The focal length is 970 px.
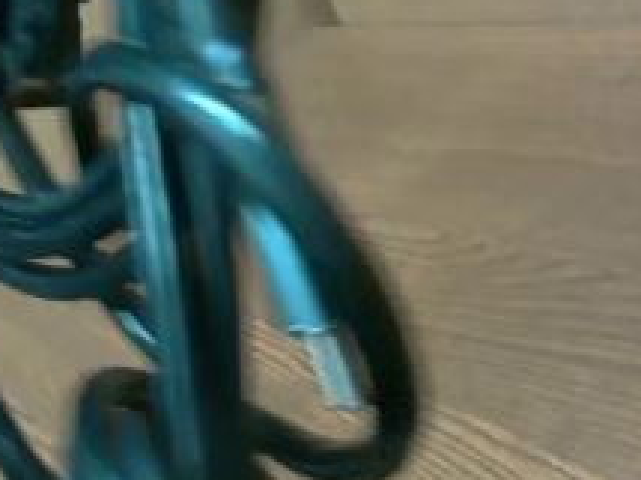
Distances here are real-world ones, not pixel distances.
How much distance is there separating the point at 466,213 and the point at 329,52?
0.418 meters

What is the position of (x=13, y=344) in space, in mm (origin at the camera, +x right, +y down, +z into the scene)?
(-268, 90, 816)

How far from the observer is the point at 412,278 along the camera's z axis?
656 mm

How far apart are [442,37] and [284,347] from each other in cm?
42.1

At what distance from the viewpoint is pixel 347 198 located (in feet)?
2.573

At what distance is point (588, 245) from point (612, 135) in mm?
118

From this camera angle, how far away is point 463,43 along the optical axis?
93.1 cm

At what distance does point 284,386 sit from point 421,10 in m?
0.507

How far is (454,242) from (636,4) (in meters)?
0.268

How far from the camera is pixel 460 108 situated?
823mm

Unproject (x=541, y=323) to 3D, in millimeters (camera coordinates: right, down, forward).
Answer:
(116, 47, 570)

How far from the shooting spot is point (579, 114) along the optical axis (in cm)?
74.1

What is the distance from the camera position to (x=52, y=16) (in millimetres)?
126

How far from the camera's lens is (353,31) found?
1.079 metres

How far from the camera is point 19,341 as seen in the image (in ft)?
2.677

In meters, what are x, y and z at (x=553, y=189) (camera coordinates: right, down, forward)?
(0.142, -0.030, 0.676)

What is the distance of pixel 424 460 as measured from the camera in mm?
516
